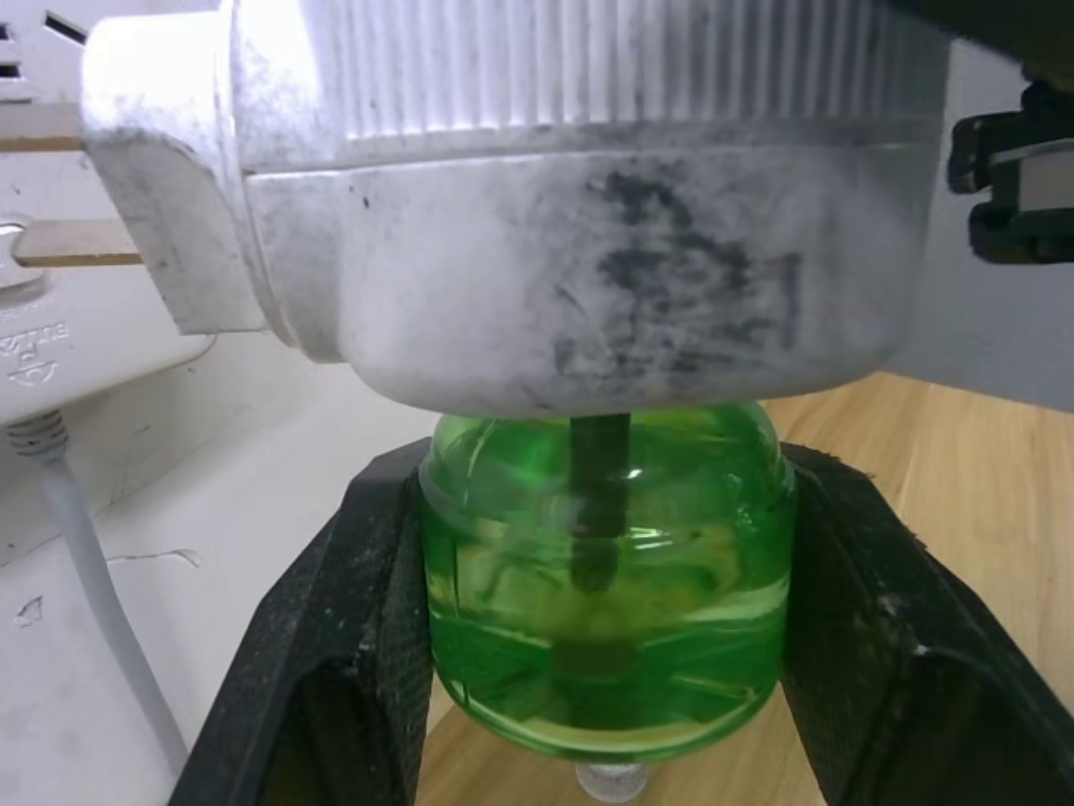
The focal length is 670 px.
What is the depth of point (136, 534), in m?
0.22
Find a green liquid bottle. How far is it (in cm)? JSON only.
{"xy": [609, 553], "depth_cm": 6.5}
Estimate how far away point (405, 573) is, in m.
0.07
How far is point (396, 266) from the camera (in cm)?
5.3
